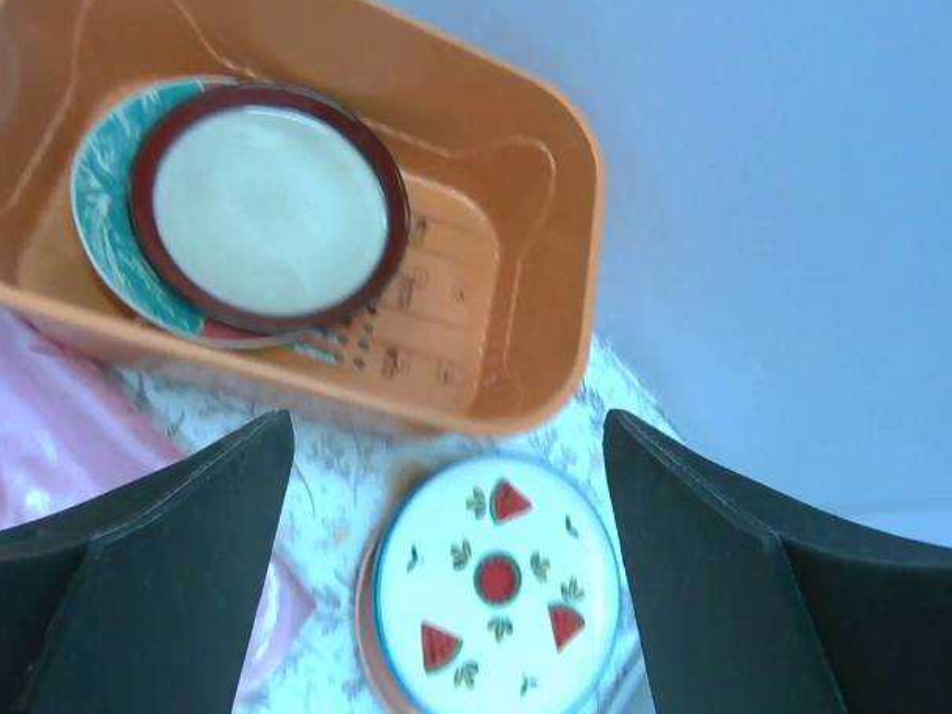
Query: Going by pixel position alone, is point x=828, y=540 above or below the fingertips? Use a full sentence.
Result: Point x=828, y=540 appears below the fingertips in the picture.
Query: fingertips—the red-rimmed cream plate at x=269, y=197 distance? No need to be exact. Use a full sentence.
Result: Right now, the red-rimmed cream plate at x=269, y=197 is 37 centimeters from the gripper tips.
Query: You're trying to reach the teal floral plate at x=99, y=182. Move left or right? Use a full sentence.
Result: Aligning the TCP with the teal floral plate at x=99, y=182 requires a shift to the left.
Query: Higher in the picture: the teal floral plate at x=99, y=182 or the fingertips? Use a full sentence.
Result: In the picture, the teal floral plate at x=99, y=182 appears higher than the fingertips.
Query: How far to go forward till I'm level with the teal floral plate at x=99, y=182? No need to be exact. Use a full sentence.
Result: The along-axis distance from the fingertips to the teal floral plate at x=99, y=182 works out to 28 centimeters.
